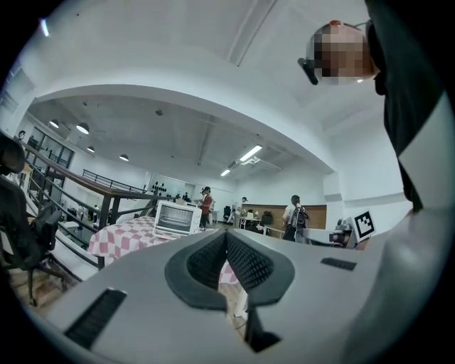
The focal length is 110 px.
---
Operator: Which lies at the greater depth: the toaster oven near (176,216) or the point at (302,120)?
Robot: the point at (302,120)
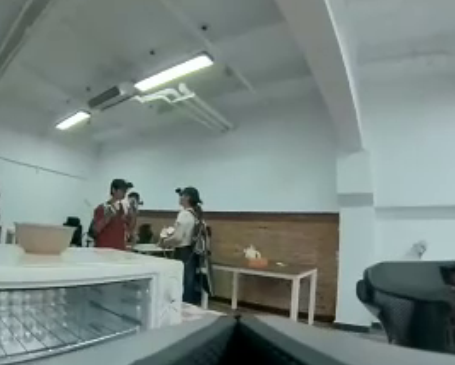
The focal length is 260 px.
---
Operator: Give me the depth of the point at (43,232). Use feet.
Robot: around 1.2 ft
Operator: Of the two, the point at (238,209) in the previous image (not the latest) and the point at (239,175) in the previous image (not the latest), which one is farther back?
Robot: the point at (239,175) in the previous image (not the latest)
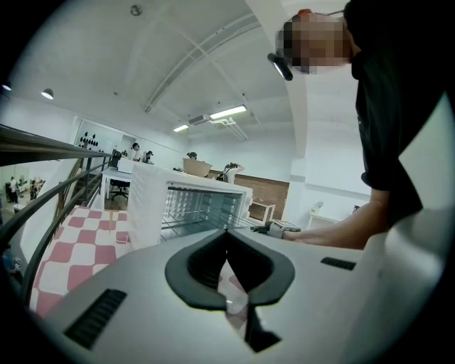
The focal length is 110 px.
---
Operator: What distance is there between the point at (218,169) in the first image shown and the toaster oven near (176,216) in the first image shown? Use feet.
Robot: around 16.2 ft
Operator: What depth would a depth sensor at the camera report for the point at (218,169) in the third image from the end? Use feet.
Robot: around 19.7 ft
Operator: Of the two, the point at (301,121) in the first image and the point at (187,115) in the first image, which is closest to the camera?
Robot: the point at (301,121) in the first image
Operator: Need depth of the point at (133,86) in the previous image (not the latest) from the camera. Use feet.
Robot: around 10.7 ft
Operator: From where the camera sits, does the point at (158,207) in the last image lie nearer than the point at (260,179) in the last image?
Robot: yes
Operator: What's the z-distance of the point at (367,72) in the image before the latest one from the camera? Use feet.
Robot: around 9.5 ft
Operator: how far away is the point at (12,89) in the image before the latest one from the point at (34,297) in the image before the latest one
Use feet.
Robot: around 18.7 ft
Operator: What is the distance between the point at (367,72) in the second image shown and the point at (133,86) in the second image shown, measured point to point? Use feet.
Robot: around 10.0 ft
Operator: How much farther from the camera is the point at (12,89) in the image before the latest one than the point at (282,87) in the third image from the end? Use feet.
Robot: 8.2 ft
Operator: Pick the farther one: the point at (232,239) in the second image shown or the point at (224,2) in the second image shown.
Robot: the point at (232,239) in the second image shown
